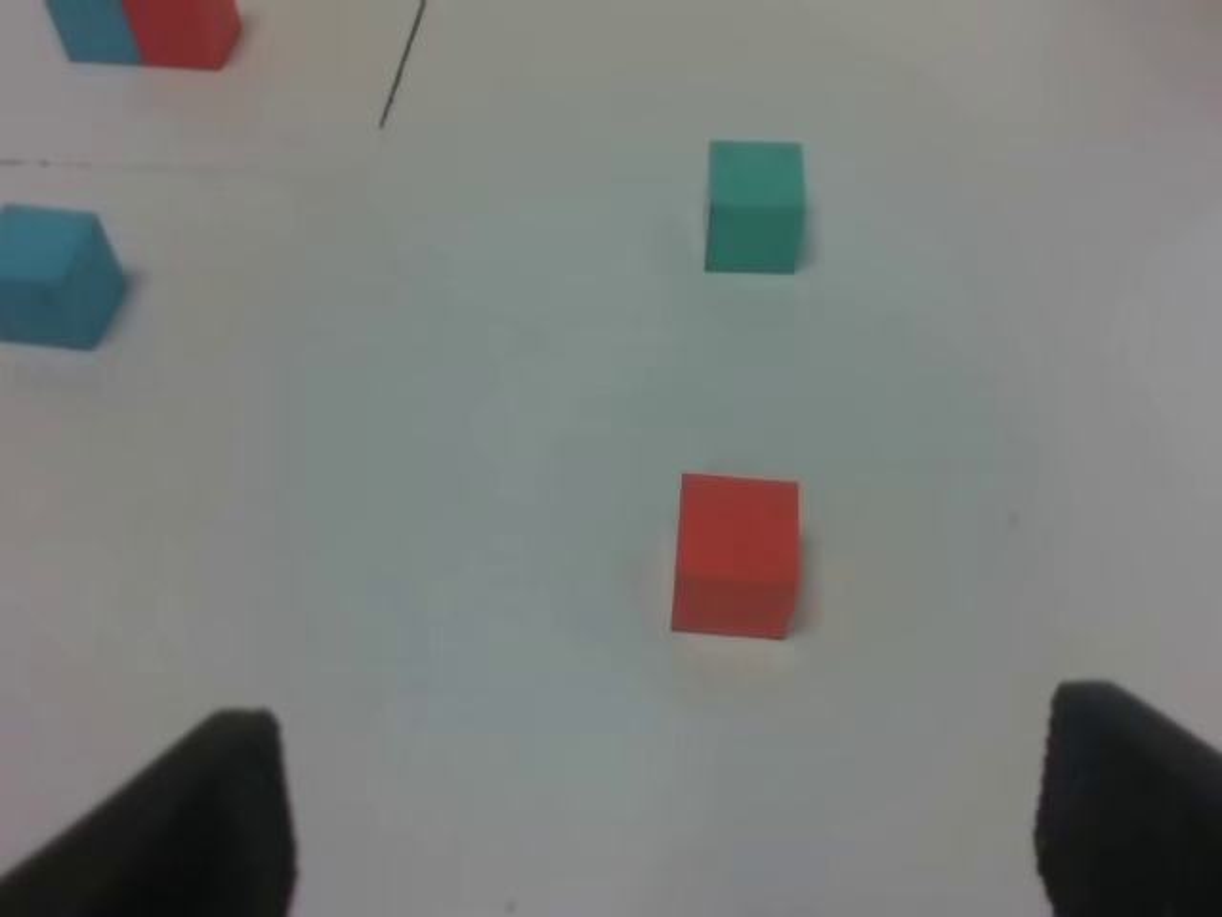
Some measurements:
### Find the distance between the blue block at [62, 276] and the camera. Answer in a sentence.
I'd say 46.1 cm.

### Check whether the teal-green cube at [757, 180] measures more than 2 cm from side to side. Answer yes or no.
yes

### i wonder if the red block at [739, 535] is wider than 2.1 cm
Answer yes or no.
yes

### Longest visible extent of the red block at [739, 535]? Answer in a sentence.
I'd put the red block at [739, 535] at 5.4 cm.

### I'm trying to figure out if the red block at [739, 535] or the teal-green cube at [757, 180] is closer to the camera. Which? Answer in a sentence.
The red block is closest.

